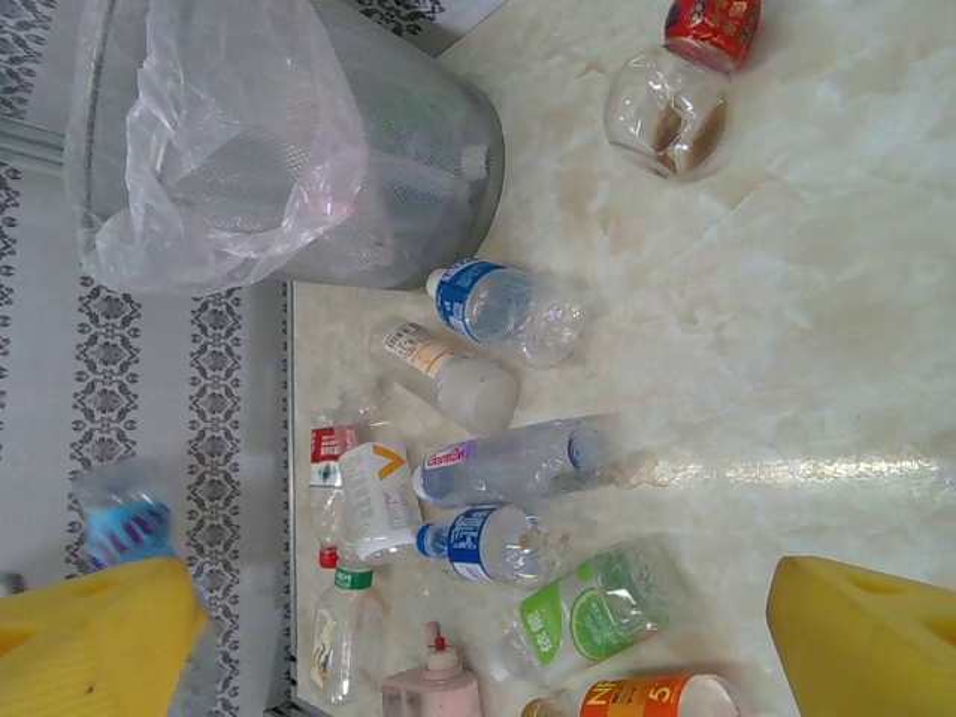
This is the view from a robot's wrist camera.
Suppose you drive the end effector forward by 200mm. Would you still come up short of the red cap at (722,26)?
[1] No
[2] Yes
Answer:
2
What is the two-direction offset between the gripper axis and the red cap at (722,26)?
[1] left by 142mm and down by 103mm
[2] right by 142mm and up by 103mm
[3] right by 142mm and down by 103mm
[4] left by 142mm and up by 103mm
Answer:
2
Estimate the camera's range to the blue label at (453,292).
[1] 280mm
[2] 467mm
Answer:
2
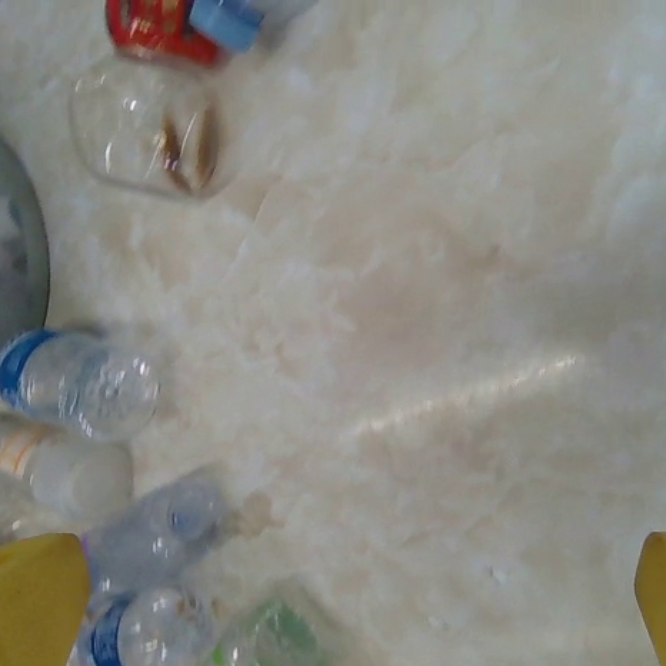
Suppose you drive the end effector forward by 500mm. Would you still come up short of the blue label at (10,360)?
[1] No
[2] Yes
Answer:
1
